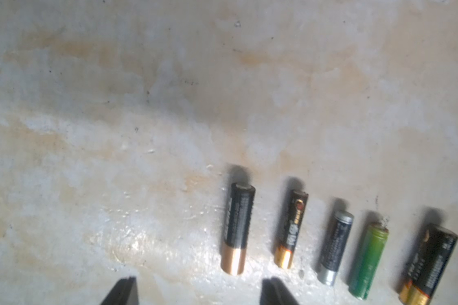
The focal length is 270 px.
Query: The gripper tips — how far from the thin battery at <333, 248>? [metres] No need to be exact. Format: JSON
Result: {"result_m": 0.10}
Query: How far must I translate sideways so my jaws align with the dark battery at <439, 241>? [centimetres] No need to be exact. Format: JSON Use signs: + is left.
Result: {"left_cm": -13}
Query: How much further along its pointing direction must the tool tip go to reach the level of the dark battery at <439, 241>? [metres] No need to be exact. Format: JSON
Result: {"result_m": 0.05}
